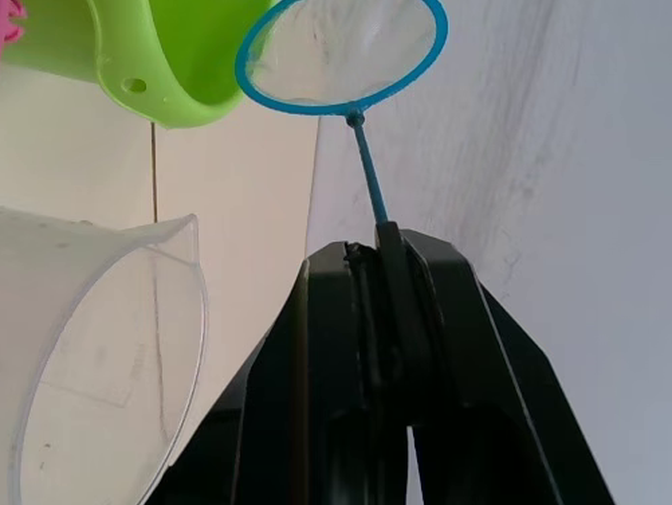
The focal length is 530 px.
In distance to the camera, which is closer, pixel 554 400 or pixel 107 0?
pixel 554 400

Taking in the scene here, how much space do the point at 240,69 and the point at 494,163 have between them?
483 mm

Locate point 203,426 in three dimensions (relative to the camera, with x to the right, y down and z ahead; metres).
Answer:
(-0.017, 0.022, 0.064)

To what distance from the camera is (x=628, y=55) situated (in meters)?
0.554

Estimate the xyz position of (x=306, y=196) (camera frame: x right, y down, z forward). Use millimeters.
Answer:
(-31, -56, 542)

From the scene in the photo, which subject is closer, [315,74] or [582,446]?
[582,446]

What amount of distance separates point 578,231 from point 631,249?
0.059 meters

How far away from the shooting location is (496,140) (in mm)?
604

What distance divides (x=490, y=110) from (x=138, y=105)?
1.640 ft

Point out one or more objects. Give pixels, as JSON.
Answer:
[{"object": "small blue-rimmed hand net", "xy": [341, 42]}]

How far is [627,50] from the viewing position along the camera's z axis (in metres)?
0.553

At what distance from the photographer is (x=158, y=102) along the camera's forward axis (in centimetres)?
17.4

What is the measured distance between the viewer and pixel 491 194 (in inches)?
24.40

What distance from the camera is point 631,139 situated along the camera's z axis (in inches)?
22.40

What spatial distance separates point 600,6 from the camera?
0.550 m

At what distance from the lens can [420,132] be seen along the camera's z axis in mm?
621

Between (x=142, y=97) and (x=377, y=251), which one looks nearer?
(x=377, y=251)

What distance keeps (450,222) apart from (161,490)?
0.603m
